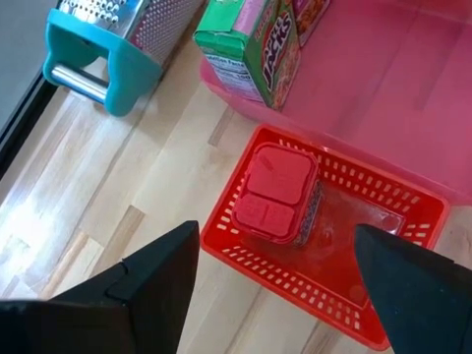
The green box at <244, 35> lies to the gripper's left.
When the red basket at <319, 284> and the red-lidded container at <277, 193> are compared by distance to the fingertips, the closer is the red-lidded container.
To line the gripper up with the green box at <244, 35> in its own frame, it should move 1.3 centimetres left and 7.3 centimetres up.
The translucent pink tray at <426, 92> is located 25.7 centimetres from the end effector's fingertips.
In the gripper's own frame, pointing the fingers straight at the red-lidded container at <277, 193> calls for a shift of 0.9 centimetres right and 2.6 centimetres down.
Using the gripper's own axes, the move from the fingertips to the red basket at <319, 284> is 5.0 centimetres right, 12.1 centimetres down and 12.9 centimetres forward.
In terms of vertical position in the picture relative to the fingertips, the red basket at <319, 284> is further down.
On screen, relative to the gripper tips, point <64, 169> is higher.
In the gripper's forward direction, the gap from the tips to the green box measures 12.9 centimetres.
